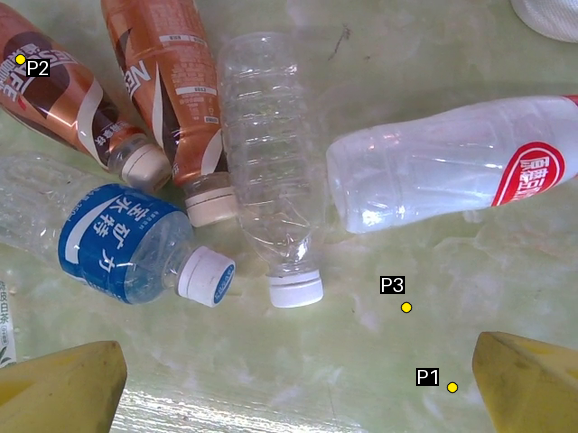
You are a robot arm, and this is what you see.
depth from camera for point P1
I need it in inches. about 8.3 inches
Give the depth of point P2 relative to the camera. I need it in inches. about 8.4 inches
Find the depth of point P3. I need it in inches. about 8.7 inches
